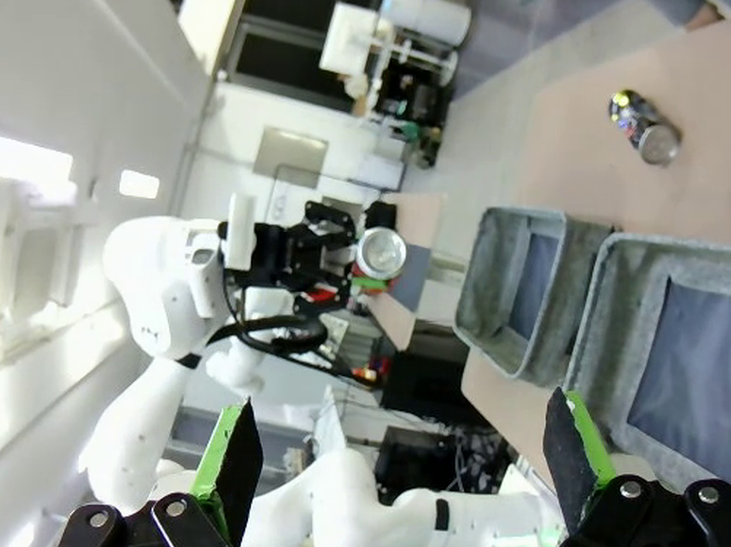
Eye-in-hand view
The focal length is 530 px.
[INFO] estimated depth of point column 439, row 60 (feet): 16
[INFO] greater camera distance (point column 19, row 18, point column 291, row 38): point column 291, row 38
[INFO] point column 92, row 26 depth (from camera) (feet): 9
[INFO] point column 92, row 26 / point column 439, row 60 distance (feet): 11
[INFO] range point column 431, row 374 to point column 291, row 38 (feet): 14
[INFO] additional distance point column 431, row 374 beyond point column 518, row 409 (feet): 4
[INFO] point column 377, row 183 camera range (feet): 18
